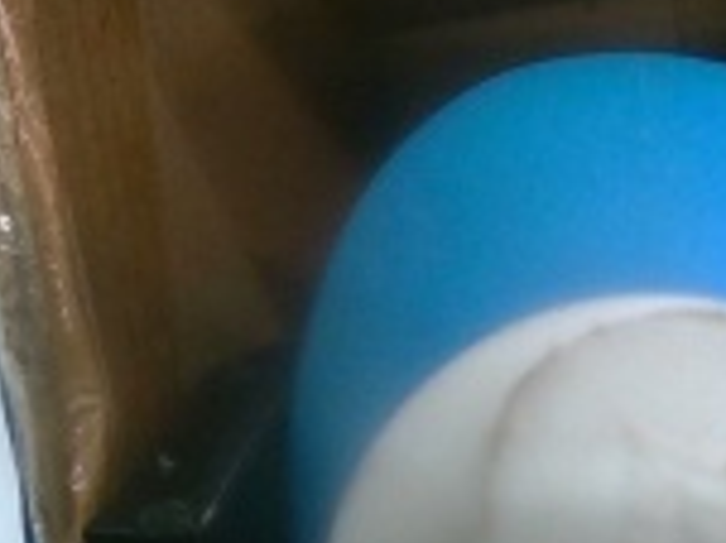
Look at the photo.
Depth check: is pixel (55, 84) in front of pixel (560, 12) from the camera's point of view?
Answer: Yes
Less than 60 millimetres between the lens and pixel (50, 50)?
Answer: No
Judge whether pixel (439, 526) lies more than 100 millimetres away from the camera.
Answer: No
